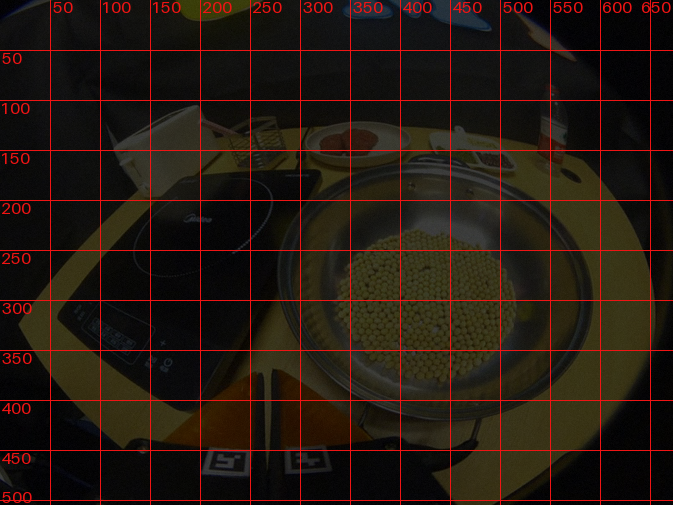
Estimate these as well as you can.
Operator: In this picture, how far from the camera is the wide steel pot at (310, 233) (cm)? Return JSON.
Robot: {"value_cm": 24.2}
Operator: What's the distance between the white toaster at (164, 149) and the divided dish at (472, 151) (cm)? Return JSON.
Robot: {"value_cm": 59.5}
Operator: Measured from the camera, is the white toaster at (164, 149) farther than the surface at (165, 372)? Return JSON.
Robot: {"value": true}
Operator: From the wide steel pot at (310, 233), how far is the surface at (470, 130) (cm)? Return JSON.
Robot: {"value_cm": 56.5}
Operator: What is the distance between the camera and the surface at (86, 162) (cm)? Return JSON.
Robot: {"value_cm": 62.6}
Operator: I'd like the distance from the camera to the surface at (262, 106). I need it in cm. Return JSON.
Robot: {"value_cm": 61.3}
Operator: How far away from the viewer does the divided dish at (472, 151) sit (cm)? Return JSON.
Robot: {"value_cm": 43.9}
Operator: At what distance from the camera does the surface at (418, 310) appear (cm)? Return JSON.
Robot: {"value_cm": 22.8}
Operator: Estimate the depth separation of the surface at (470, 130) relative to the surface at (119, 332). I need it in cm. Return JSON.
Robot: {"value_cm": 35.8}
